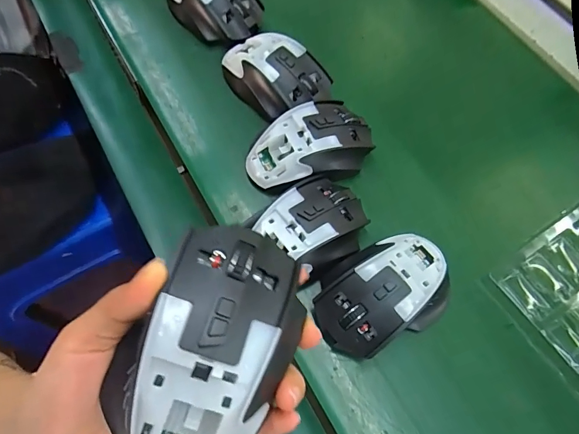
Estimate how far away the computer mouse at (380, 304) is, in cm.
29.8
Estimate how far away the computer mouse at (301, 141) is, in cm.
34.6
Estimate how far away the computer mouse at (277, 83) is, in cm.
37.8
